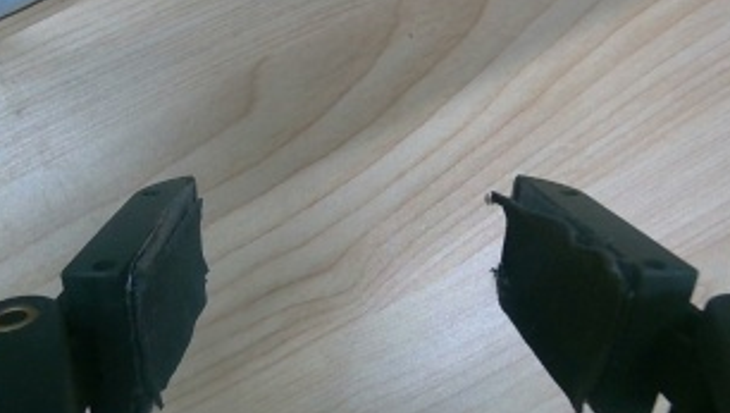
The scene depth at point (180, 111) is 15.6 centimetres.
The scene depth at point (34, 139) is 14.7 centimetres.
The scene depth at point (514, 103) is 17.7 centimetres.
The scene depth at point (702, 151) is 18.8 centimetres.
The scene depth at point (130, 149) is 15.2 centimetres.
The scene depth at point (342, 56) is 16.8 centimetres.
In camera coordinates, point (492, 254) has a depth of 16.9 centimetres.
Straight-line distance, point (130, 149) to point (180, 111): 1.9 centimetres.
